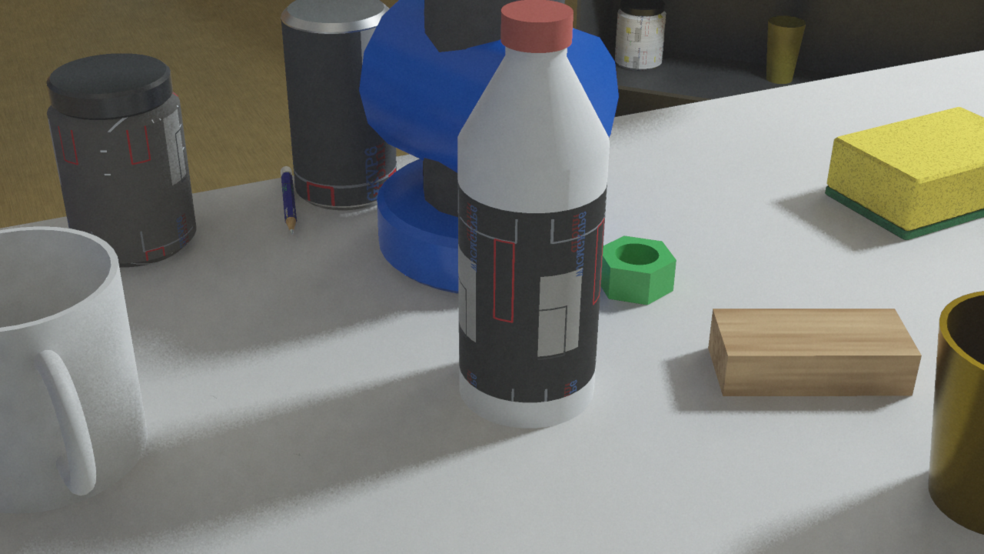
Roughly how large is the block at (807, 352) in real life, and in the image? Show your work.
True span ≈ 10.0 cm
Edge pixels: (709, 352), (919, 352)
Apparent span = 919 - 709 = 210 px
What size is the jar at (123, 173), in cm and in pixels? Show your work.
True span ≈ 12.1 cm
Edge pixels: (104, 54), (139, 265)
Apparent span = sqrt((139 - 104)^2 + (265 - 54)^2) = 214 px
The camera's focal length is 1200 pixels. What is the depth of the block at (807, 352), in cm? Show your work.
Depth = focal length * true span / apparent span = 1200 * 10.0 / 210 = 57.1 cm
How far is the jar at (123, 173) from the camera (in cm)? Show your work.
Depth = focal length * true span / apparent span = 1200 * 12.1 / 214 = 67.9 cm
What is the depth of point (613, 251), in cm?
67.4
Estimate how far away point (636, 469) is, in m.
0.542
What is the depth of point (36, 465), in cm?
50.3
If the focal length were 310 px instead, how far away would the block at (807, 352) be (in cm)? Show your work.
Depth = focal length * true span / apparent span = 310 * 10.0 / 210 = 14.8 cm
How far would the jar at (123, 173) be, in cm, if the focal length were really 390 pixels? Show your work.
Depth = focal length * true span / apparent span = 390 * 12.1 / 214 = 22.1 cm
